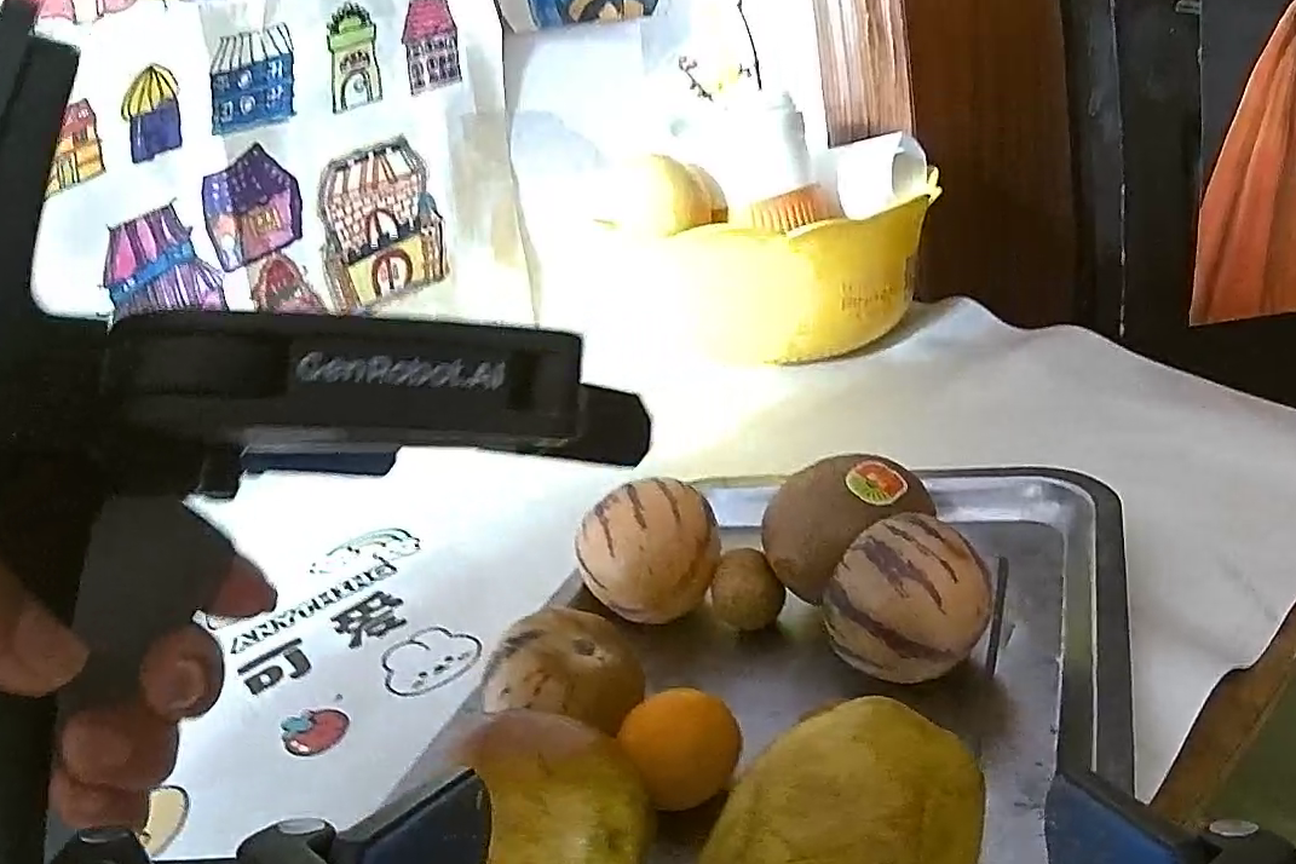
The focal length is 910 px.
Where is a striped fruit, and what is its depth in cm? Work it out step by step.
Location: (909, 602)
Opposite edges: (864, 672), (954, 530)
Span in pixels = sqrt((954 - 864)^2 + (672 - 530)^2) = 168 px
Physical span ≈ 4.9 cm
Distance = focal length * physical span / span in pixels = 910 * 4.9 / 168 = 26.5 cm
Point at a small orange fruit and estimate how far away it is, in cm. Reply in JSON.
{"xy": [680, 738], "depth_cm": 23.5}
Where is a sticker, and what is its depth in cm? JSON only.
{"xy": [875, 482], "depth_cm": 29.6}
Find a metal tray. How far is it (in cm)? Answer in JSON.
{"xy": [1043, 695], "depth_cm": 26.2}
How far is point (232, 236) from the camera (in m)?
0.419
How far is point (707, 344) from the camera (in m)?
0.532
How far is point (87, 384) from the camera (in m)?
0.114
